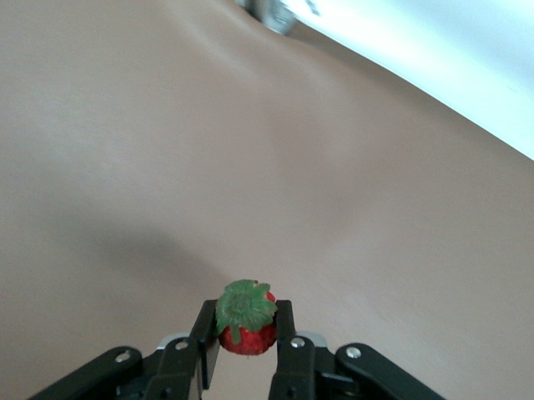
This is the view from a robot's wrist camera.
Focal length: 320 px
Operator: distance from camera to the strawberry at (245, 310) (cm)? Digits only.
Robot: 13.8
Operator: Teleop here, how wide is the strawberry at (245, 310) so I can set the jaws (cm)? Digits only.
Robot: 2.5
